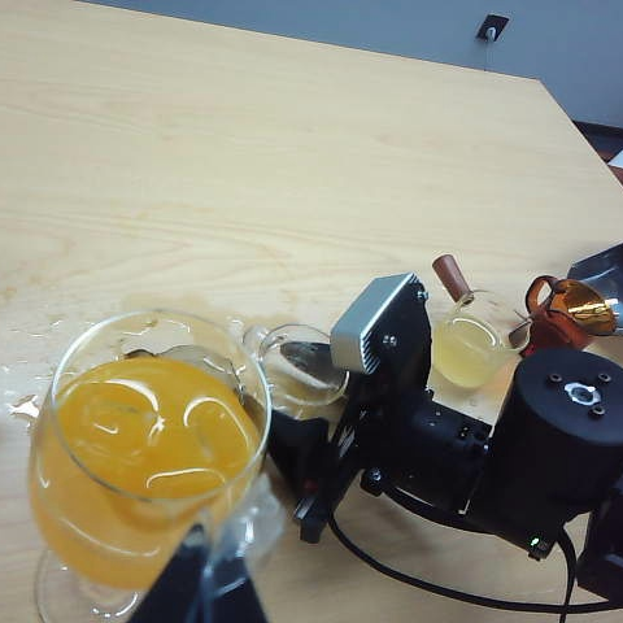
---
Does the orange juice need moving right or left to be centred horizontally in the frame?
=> right
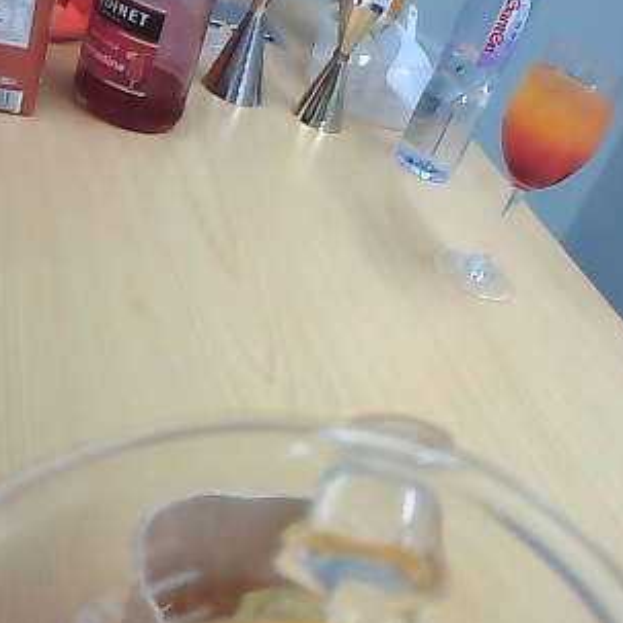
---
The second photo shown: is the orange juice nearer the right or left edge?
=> right
